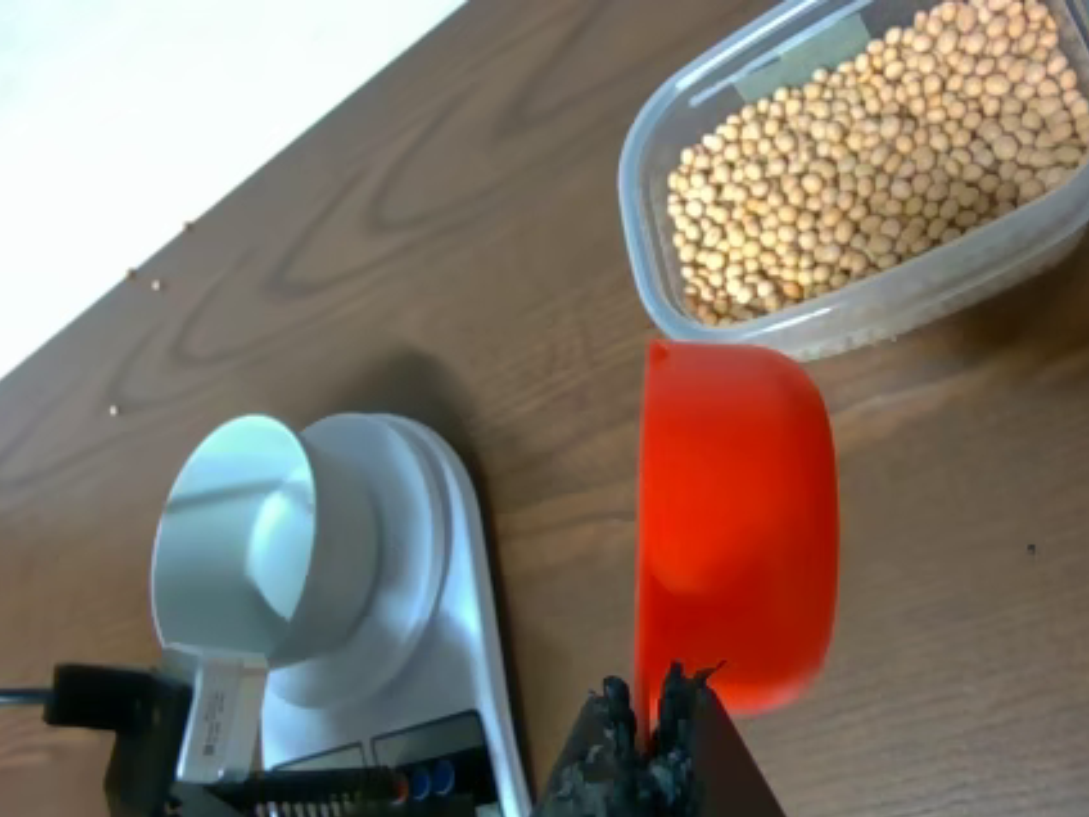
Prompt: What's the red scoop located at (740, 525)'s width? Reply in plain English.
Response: Approximately 1.1 in.

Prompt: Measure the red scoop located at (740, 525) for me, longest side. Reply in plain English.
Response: About 2.1 in, I think.

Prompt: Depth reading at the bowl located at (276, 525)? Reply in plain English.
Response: The camera is 16.3 in from the bowl located at (276, 525).

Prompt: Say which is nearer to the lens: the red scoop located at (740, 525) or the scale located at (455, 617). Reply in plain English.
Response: The red scoop.

